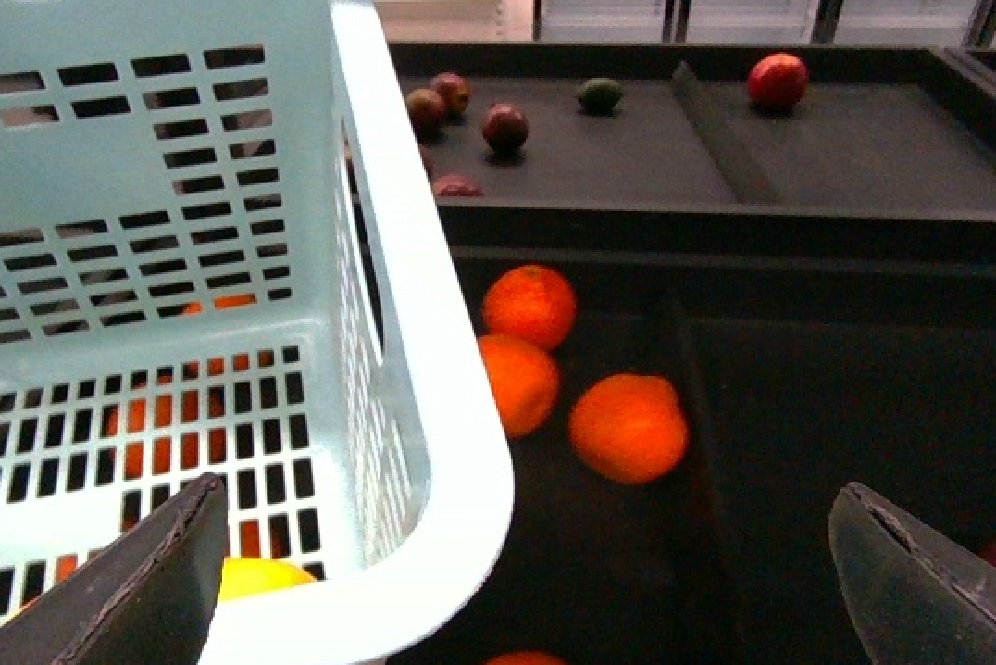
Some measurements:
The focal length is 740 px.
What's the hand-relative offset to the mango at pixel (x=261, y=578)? Move 9.0 centimeters to the left, 15.8 centimeters down and 12.9 centimeters forward.
